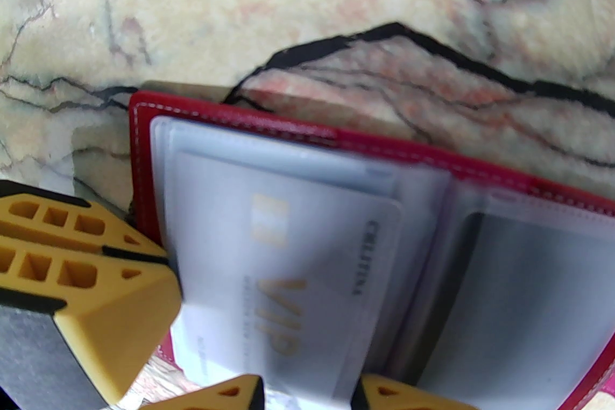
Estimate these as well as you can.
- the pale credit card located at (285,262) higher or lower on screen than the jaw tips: higher
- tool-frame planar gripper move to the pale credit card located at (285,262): 0.8 cm to the left; 3.2 cm up
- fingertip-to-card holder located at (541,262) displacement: 4.8 cm to the right; 3.9 cm up; 0.8 cm back
